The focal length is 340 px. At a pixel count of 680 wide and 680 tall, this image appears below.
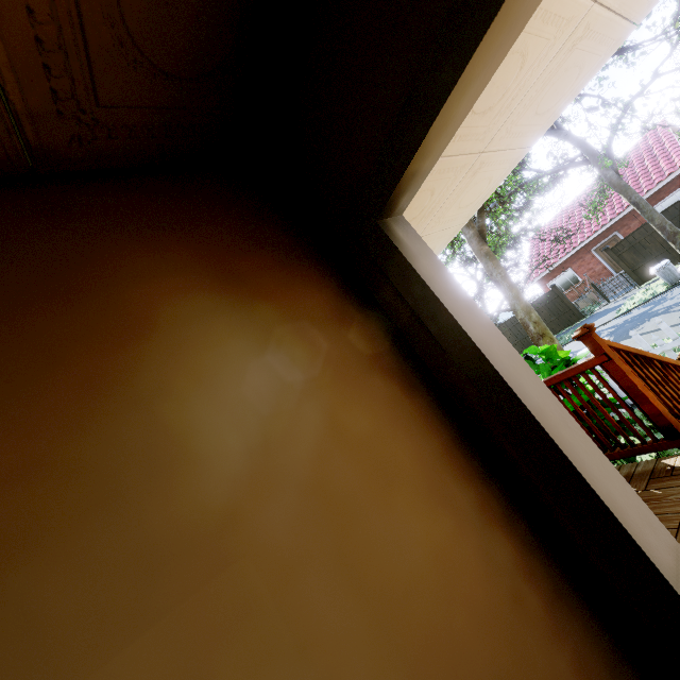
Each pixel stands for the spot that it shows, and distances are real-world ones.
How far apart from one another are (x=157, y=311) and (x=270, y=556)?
2.51 feet

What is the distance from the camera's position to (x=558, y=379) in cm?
296

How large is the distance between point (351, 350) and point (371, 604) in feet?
2.45

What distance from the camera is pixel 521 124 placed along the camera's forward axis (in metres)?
2.87

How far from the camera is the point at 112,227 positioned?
114cm

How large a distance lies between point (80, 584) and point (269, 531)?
396mm

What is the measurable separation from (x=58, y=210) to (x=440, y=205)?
3.03m

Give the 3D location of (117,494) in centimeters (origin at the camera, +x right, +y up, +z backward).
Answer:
(-52, -36, -80)

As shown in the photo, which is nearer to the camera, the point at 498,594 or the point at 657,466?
the point at 498,594

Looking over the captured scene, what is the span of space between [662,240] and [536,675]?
21699mm

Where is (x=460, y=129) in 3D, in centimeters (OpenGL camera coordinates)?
(85, 148, -238)

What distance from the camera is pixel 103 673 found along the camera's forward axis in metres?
0.66

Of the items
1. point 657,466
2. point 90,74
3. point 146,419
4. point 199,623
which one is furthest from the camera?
point 657,466

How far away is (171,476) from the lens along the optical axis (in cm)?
86

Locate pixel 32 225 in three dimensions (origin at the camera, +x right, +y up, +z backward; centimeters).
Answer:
(-94, 35, -104)

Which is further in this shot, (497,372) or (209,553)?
(497,372)

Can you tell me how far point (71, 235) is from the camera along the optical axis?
1072mm

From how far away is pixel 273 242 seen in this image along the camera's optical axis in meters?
1.37

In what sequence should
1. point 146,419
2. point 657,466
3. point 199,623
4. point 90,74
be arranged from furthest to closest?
point 657,466 > point 90,74 > point 146,419 > point 199,623

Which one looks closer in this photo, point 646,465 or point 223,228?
point 223,228

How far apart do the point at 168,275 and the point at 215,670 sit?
3.43 ft

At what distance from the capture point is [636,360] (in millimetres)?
2773

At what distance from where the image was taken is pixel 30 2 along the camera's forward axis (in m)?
0.82
